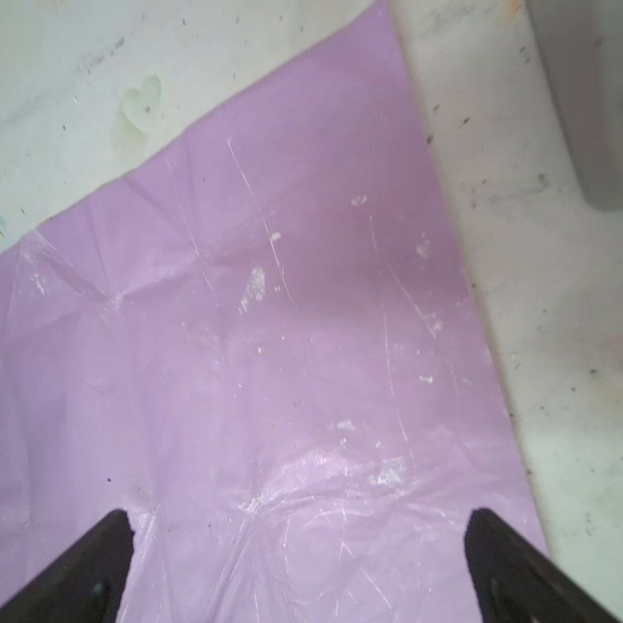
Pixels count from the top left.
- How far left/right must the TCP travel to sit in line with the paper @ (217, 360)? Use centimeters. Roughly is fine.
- About 5 cm left.
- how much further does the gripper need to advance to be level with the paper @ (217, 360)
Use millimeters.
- About 113 mm.
